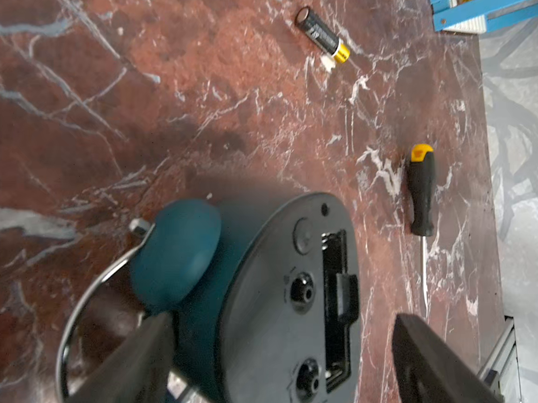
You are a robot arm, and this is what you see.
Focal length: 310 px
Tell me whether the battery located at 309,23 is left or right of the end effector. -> right
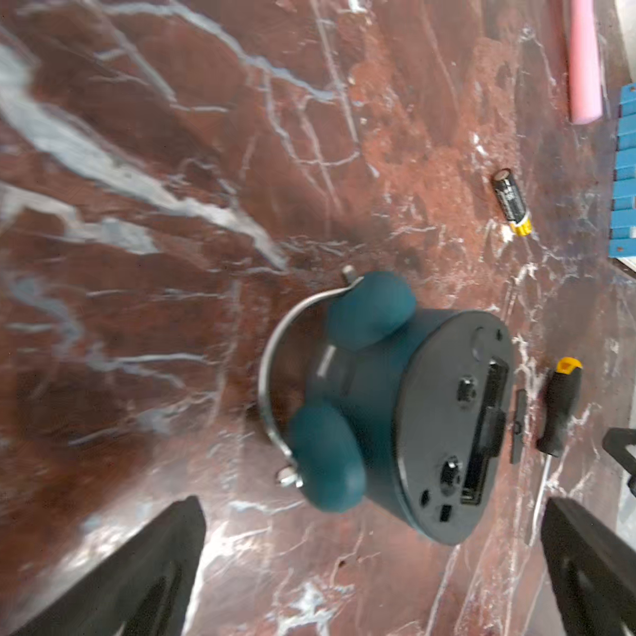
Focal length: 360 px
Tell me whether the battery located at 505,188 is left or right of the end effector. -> right
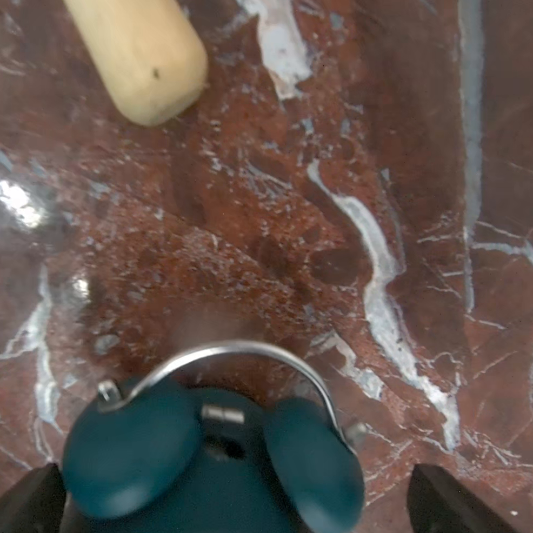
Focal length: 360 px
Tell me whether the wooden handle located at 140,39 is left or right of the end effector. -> left
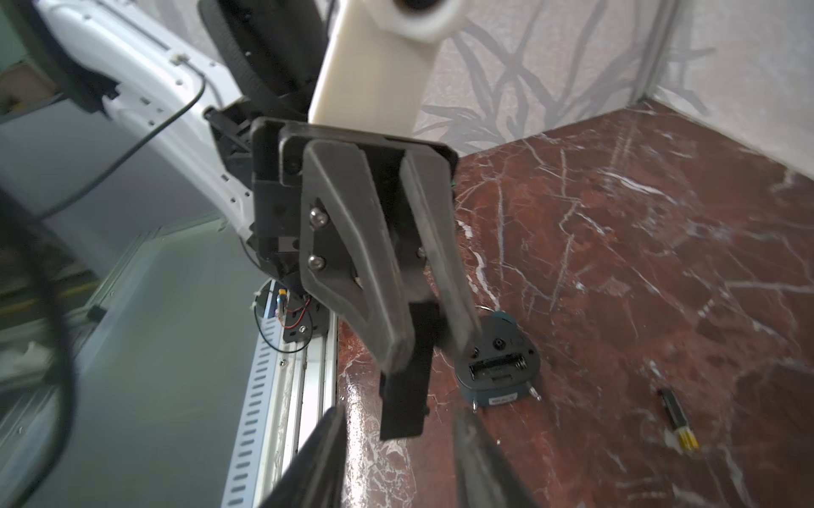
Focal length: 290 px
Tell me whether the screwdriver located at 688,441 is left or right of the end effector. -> right
